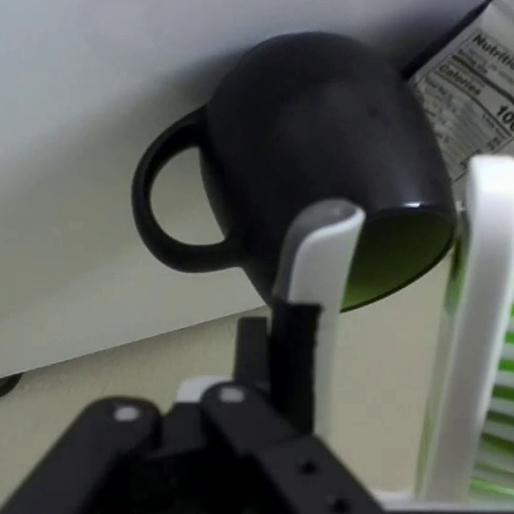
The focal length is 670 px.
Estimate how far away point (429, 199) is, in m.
0.257
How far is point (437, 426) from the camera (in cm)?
13.7
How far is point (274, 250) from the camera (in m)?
0.263
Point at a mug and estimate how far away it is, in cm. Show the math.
Position in the image: (309, 132)
Edge pixels: (225, 268), (411, 92)
Apparent span = sqrt((411 - 225)^2 + (268 - 92)^2) = 256 px
Real span: about 10.8 cm
Distance from the camera = focal length * real span / apparent span = 670 * 10.8 / 256 = 28.3 cm
